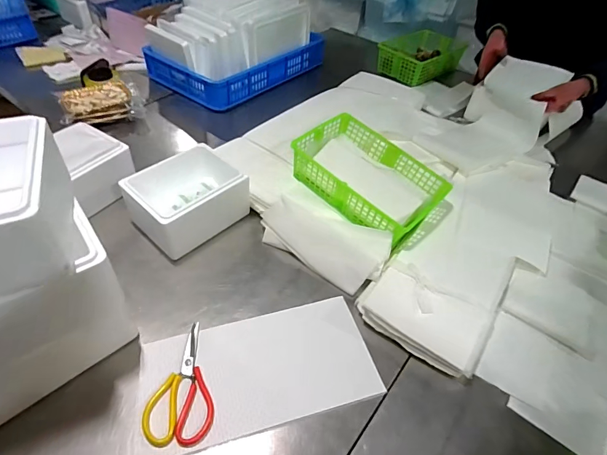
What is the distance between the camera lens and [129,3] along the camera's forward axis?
151.9 centimetres

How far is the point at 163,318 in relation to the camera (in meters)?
0.70

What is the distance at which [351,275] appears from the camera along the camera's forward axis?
0.79 meters

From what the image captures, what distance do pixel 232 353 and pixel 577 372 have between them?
61.3cm

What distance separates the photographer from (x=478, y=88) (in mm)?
1189

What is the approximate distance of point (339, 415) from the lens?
618 millimetres

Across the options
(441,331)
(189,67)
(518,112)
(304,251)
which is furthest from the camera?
(189,67)

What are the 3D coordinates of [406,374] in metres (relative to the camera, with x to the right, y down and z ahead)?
(0.181, 0.260, 0.677)

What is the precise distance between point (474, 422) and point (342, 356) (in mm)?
231

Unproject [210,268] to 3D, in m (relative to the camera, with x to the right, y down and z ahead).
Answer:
(-0.199, 0.087, 0.802)

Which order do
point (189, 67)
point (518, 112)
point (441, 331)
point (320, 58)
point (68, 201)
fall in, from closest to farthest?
1. point (68, 201)
2. point (441, 331)
3. point (518, 112)
4. point (189, 67)
5. point (320, 58)

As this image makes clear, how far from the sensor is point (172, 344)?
67.8cm

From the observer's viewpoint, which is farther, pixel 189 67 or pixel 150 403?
pixel 189 67

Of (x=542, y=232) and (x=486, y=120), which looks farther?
(x=486, y=120)

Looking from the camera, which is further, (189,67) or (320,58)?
(320,58)

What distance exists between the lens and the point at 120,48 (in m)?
1.50

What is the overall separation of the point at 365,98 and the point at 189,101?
1.962 ft

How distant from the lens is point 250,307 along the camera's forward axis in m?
0.74

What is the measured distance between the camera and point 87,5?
5.135 feet

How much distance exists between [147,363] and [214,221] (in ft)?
1.07

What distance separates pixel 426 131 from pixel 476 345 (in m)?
0.71

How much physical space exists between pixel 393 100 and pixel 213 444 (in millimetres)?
1083

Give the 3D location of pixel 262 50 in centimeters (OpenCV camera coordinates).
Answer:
(-13.6, -57.8, 123.1)
